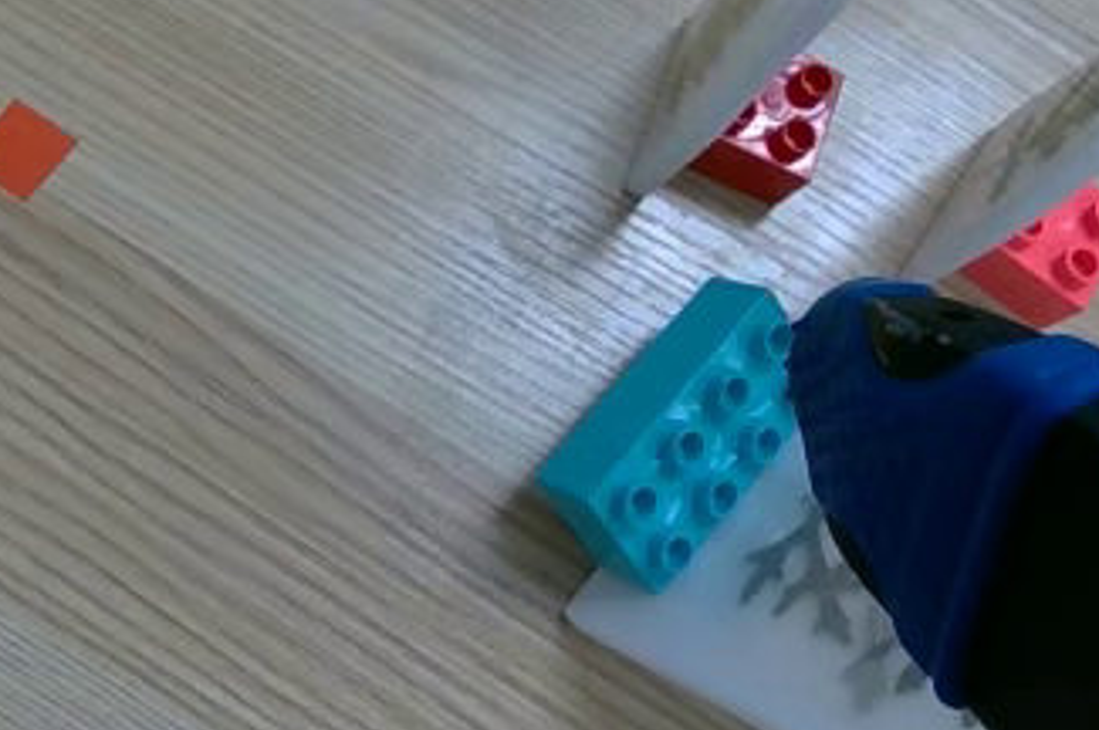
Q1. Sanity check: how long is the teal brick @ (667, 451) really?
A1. About 2.7 in.

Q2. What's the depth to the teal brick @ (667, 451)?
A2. About 11.2 in.

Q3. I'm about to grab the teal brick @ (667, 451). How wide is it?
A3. About 1.4 in.

